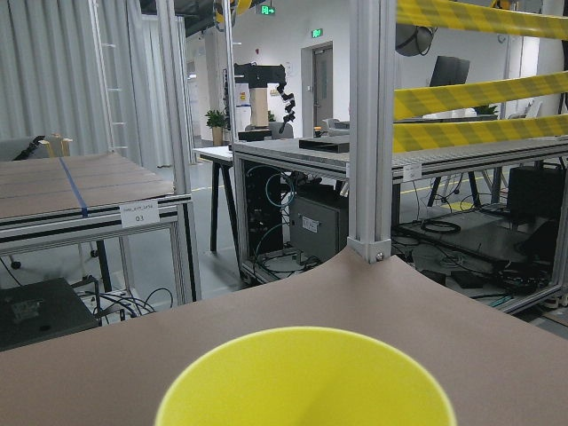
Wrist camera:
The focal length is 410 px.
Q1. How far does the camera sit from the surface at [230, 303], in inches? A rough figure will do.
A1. 14 in

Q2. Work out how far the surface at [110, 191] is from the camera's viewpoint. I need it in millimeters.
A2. 1029 mm

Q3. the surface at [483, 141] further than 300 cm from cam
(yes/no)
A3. no

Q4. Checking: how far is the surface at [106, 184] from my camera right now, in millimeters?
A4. 1137 mm

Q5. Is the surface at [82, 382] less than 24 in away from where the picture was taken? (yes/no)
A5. yes

